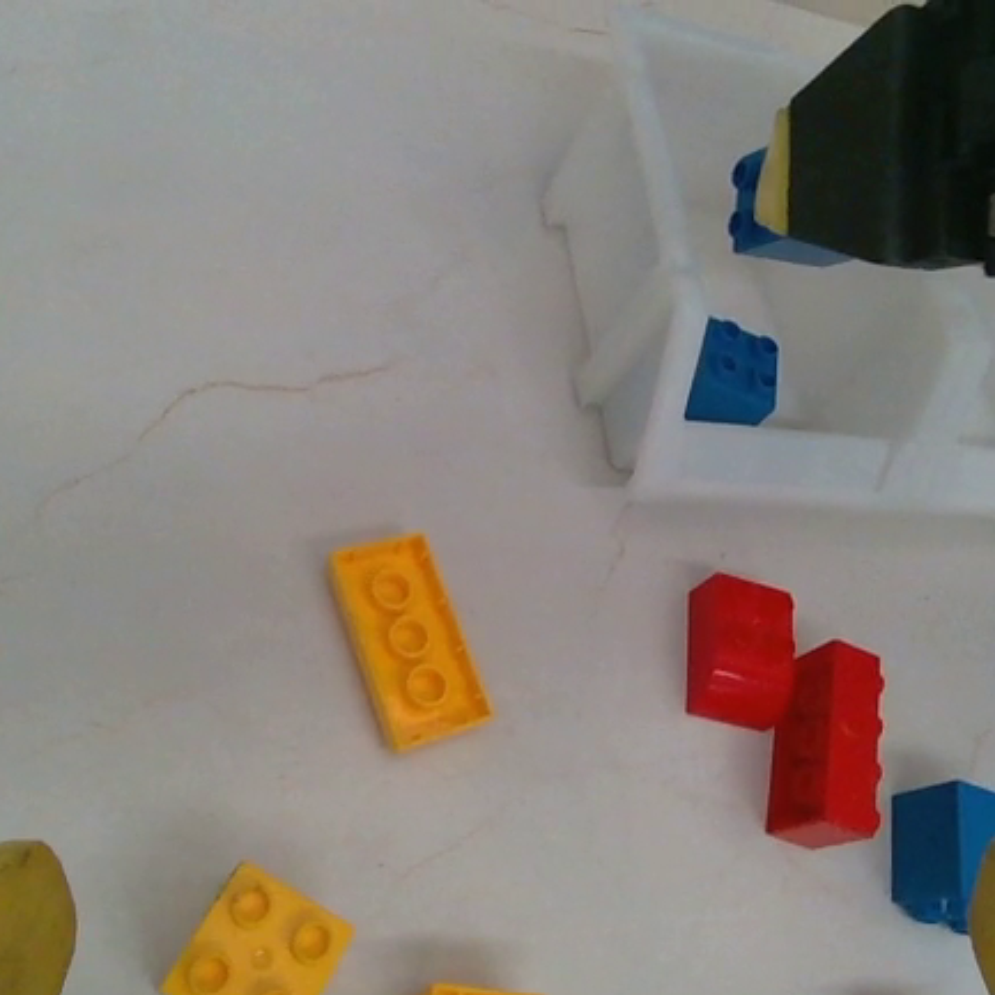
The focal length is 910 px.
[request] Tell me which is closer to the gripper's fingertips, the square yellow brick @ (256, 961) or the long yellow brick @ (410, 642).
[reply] the square yellow brick
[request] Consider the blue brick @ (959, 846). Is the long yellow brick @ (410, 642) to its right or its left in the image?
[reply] left
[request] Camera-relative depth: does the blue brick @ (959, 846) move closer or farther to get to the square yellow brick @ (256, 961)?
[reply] closer
